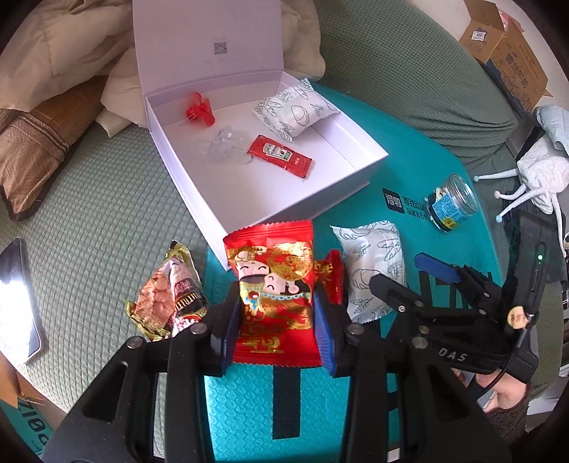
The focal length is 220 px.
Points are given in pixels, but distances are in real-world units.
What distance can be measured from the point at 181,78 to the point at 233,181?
157 mm

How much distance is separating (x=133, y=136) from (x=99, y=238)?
0.490ft

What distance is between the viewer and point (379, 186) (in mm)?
298

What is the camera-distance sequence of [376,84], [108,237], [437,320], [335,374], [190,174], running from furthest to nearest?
1. [376,84]
2. [190,174]
3. [108,237]
4. [437,320]
5. [335,374]

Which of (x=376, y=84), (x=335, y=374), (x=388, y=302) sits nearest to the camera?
(x=335, y=374)

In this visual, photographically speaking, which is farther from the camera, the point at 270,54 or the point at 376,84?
the point at 376,84

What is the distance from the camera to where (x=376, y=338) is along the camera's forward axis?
0.07 meters

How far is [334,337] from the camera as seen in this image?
74 mm

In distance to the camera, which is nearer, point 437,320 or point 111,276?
point 437,320

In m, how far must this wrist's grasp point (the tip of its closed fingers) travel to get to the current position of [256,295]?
0.03

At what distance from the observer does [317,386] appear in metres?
0.15

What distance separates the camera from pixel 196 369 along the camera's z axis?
0.06 meters

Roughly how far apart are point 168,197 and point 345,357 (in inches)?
8.31

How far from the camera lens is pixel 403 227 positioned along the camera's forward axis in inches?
10.74

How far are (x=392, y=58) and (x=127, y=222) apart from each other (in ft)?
1.94

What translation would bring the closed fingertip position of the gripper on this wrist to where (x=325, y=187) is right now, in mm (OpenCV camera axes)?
(40, -69, 46)

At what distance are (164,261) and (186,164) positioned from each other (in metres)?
0.12

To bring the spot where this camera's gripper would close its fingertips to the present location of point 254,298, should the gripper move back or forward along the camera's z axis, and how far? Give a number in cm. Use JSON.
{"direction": "back", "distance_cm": 3.0}

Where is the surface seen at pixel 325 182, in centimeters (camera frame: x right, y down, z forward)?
(5.9, -5.7, 25.8)

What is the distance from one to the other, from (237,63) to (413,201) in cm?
34.4

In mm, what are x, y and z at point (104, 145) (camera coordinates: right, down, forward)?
(-234, -112, 210)

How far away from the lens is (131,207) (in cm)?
18.9

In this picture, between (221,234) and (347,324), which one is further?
(221,234)

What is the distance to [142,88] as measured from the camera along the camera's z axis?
18.3 centimetres

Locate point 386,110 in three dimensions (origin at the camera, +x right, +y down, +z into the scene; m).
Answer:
(0.286, -0.312, 0.463)

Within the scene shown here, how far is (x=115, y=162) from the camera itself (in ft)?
0.67

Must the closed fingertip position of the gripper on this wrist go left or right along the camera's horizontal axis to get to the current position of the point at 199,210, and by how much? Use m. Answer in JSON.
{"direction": "left", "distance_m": 0.062}
